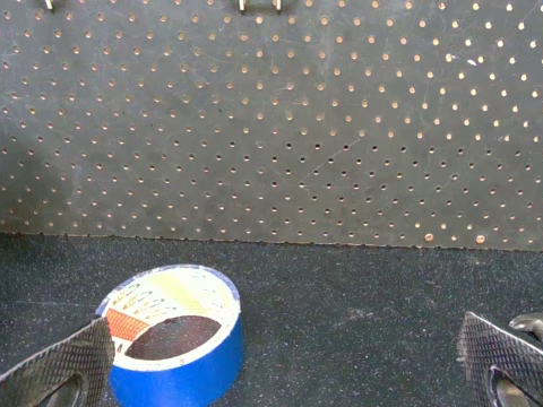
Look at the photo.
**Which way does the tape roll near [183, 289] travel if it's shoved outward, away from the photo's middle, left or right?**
Left.

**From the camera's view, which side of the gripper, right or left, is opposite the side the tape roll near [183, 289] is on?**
Right.

